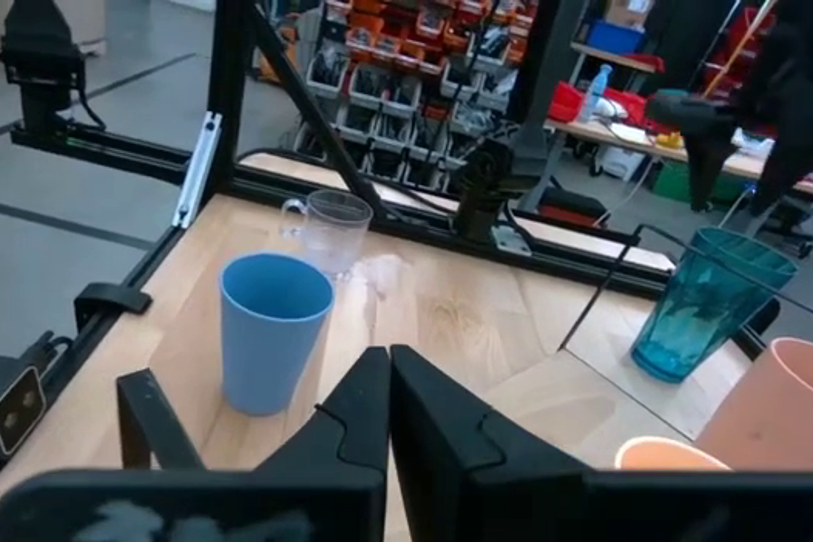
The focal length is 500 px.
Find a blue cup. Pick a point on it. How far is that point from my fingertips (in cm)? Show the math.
Where the fingertips would meet: at (385, 366), depth ≈ 10.9 cm
Blue cup: at (278, 292), depth ≈ 39.1 cm
Forward = object depth - fingertip depth = 39.1 - 10.9 = 28.2 cm
Right of the fingertips ≈ -5.6 cm
Down from the fingertips ≈ -0.9 cm
Total distance = sqrt(forward^2 + right^2 + down^2) = sqrt(28.2^2 + (-5.6)^2 + (-0.9)^2) = 28.8 cm
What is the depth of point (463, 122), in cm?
214.8
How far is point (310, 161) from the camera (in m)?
0.833
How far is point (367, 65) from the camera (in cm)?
213.6
